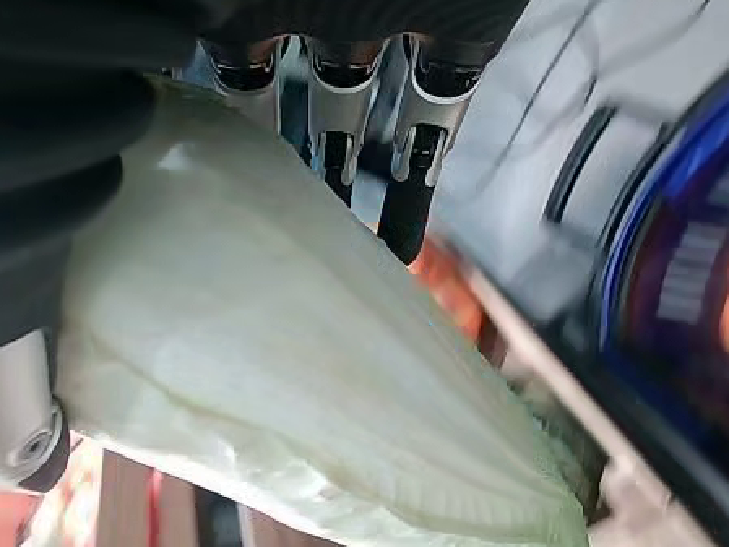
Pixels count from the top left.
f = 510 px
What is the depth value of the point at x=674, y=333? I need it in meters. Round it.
0.62 m

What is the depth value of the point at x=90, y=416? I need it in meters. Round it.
0.09 m

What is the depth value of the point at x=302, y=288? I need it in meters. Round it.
0.10 m

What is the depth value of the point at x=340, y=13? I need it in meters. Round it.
0.09 m

